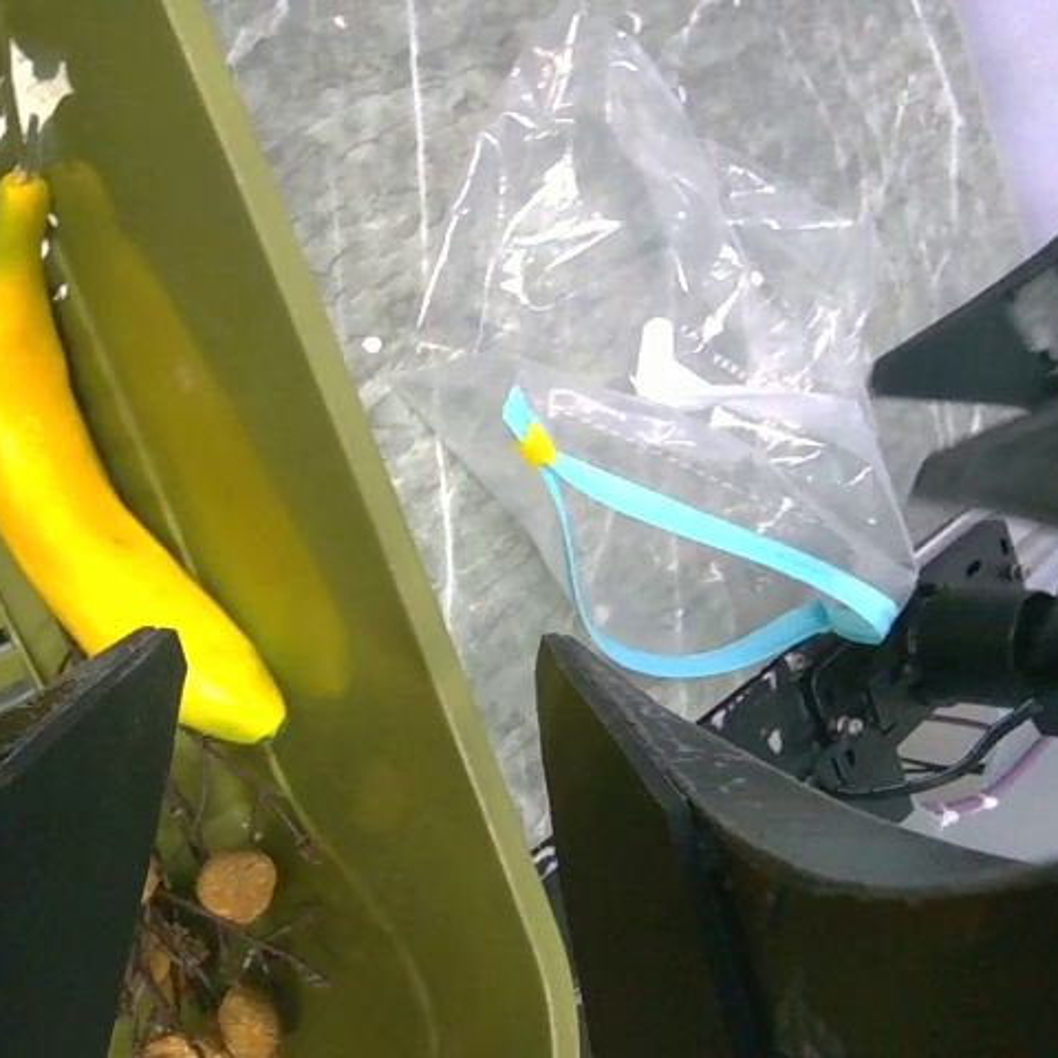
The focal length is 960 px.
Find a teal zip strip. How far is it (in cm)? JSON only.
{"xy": [860, 618], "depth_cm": 48.3}
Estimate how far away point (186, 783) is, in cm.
30.8
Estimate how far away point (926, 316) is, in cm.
56.1
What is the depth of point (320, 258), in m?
0.37
